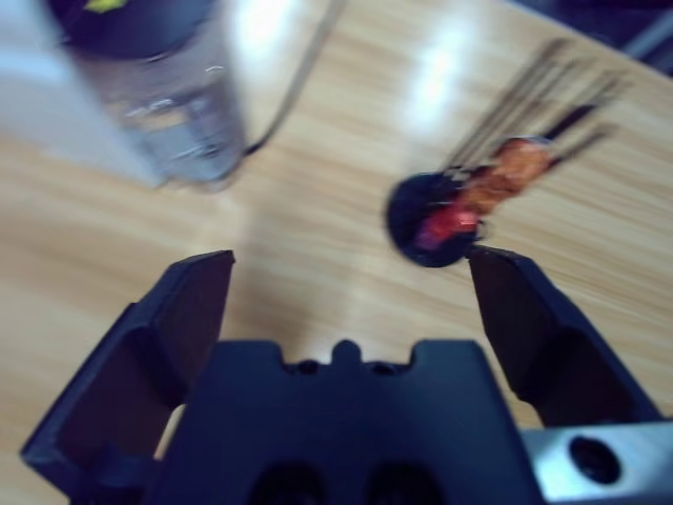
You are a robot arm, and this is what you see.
How far is the surface at (27, 22) away from the surface at (202, 121)? Round it. Write numbers in words.
=> Ten centimetres.
Compare the depth of the capsule stand at (447, 216) and the surface at (126, 356); which is closer to the camera?
=> The surface at (126, 356).
Tell me how far into the scene the surface at (422, 138) sits, measured from the camera. Round it. Write numbers in words.
=> Thirty-seven centimetres.
Which is nearer to the camera, would you say: the surface at (202, 121) or the surface at (72, 268)?
=> The surface at (202, 121).
What's the distance from my viewpoint to the surface at (587, 419)? Round it. Write numbers in words.
=> Seven centimetres.
Say which is nearer to the lens: the surface at (27, 22) or the surface at (577, 323).
=> The surface at (577, 323).
The surface at (422, 138) and the capsule stand at (447, 216): distance? Round it. Write numbers in words.
=> Sixteen centimetres.
distance from the surface at (72, 268) to the surface at (587, 419)? Round it. Write numbers in words.
=> Thirty-eight centimetres.
